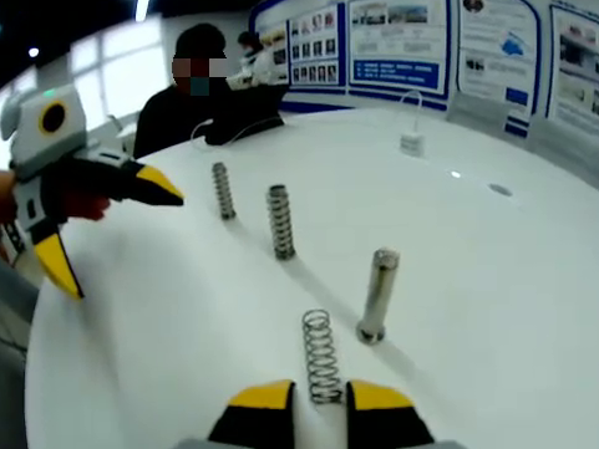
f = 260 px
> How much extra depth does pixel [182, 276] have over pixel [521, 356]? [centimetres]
9
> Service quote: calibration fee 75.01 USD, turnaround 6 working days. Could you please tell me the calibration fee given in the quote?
The calibration fee is 75.01 USD.
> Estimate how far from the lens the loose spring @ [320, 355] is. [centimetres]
12
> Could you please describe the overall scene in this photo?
A white table with a curved edge holds several metal springs and a metal pin-like piece, with yellow-tipped gripper fingers at the bottom and another gripper at the left. A person in dark clothing sits on the far side of the table, and someone in light clothing is further back. Display boards with pictures and text line the wall behind them.
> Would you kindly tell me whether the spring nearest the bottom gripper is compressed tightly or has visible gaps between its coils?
It has visible gaps between its coils.
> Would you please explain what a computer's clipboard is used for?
It temporarily holds copied or cut content so that it can be pasted elsewhere.
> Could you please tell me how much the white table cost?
The photo can't show its cost.
